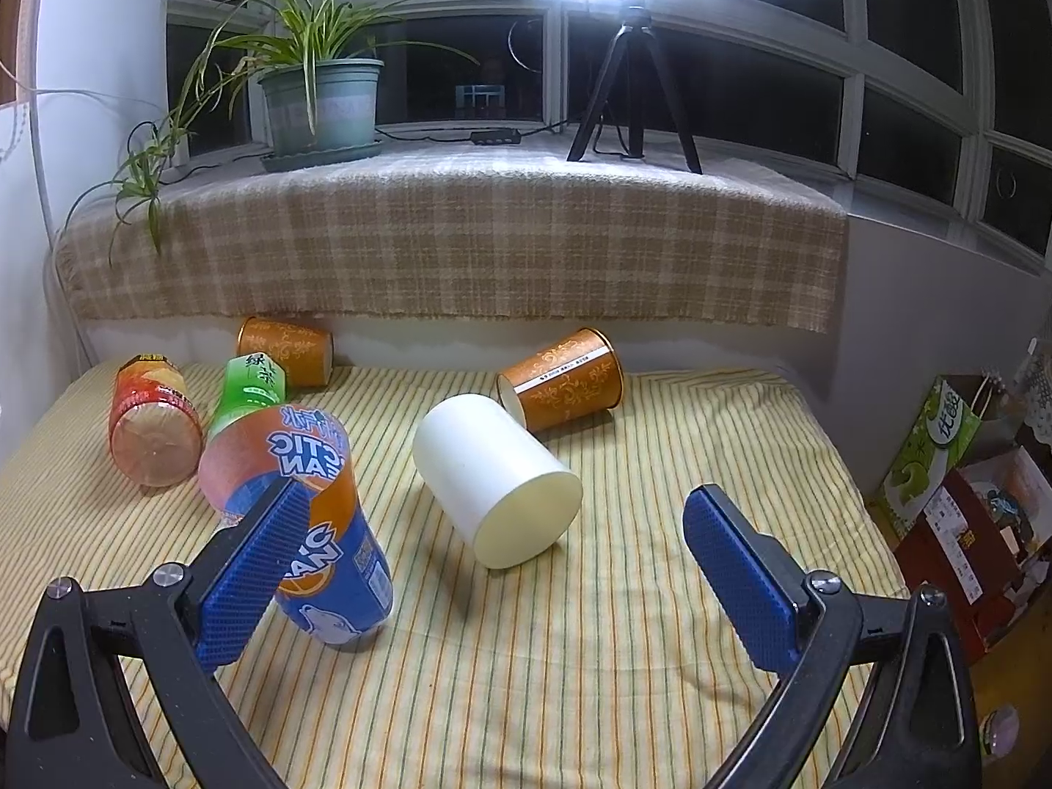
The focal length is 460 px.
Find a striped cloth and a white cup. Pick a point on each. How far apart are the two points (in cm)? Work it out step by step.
Striped cloth: at (597, 666), depth ≈ 19.5 cm
White cup: at (511, 500), depth ≈ 22.2 cm
Difference across the image ≈ 10.5 cm
Depth difference = 22.2 - 19.5 = 2.7 cm
Straight-line distance = √(difference across the image² + depth difference²) = √(10.5² + 2.7²) = 10.8 cm
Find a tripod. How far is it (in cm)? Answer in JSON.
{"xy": [634, 36], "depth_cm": 32.5}
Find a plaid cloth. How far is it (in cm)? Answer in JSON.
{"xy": [471, 231], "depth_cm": 36.4}
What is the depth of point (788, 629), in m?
0.05
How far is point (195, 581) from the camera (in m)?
0.06
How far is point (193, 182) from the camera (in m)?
0.44
